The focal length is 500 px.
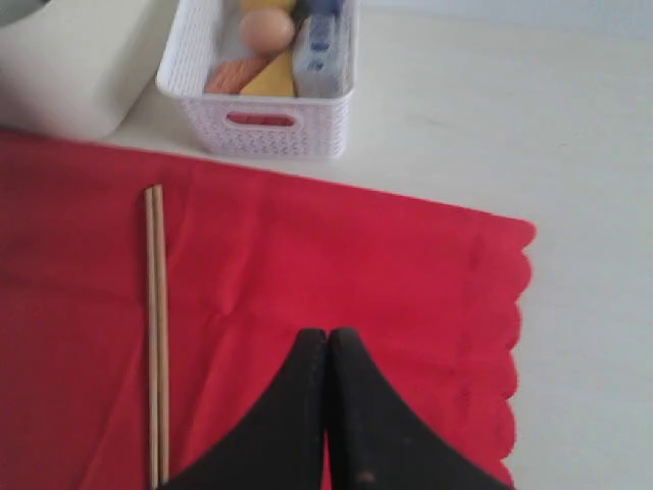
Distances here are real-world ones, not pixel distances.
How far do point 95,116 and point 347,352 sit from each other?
0.393 metres

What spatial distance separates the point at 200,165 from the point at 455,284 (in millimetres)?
228

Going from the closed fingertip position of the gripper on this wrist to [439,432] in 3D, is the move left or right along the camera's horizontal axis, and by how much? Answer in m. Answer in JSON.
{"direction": "right", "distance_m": 0.073}

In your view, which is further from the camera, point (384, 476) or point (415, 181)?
point (415, 181)

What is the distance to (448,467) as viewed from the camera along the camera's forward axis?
0.066 m

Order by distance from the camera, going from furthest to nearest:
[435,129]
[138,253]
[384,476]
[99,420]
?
[435,129] → [138,253] → [99,420] → [384,476]

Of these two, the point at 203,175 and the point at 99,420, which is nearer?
the point at 99,420

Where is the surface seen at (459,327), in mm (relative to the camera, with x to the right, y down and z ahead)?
(97, 72, 360)

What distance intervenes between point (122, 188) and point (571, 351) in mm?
368

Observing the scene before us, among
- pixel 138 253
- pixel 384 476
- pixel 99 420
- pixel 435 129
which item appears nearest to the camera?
pixel 384 476

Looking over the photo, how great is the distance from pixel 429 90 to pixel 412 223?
0.507 feet

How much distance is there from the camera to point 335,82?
1.418ft

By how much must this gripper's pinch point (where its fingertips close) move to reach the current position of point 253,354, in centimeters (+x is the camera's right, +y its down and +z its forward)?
(-5.2, 5.8, 23.8)

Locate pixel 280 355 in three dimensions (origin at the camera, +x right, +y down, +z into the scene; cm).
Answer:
(-3.1, 9.2, 35.7)

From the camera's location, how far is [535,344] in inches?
14.12

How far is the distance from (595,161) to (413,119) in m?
0.157

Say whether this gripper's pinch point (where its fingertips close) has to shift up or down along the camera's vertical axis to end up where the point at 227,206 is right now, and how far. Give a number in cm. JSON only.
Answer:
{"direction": "up", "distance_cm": 4.9}

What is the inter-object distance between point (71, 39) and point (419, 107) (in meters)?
0.288

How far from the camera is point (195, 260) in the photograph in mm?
393

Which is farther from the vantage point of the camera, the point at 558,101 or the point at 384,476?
the point at 558,101

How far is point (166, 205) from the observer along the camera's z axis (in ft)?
1.359

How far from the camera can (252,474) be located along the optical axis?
63 mm

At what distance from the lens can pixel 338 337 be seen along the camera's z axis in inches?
4.31

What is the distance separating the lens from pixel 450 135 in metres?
0.450

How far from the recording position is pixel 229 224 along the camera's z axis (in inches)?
15.93

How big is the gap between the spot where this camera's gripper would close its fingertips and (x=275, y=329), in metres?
0.252

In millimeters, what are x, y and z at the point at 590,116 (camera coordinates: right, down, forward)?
(237, -97, 453)
